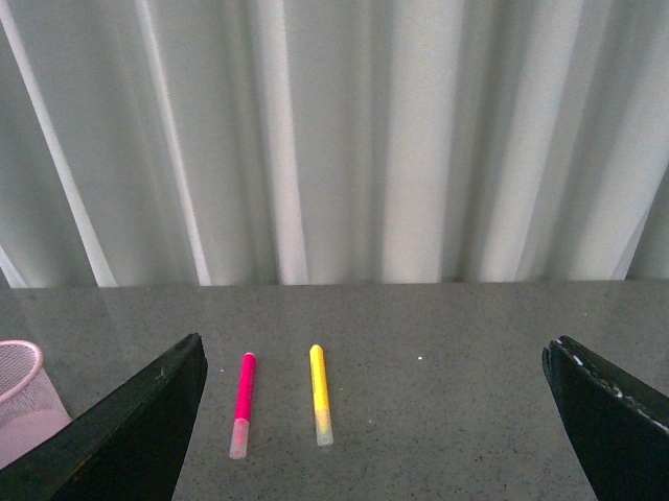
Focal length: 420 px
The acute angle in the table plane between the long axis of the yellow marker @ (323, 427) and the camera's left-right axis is 84 deg.
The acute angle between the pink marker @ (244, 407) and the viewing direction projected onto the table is 5 deg.
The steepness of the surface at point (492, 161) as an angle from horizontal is 87 deg.
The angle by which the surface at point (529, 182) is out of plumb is 5 deg.
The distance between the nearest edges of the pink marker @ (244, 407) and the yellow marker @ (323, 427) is 6 cm.
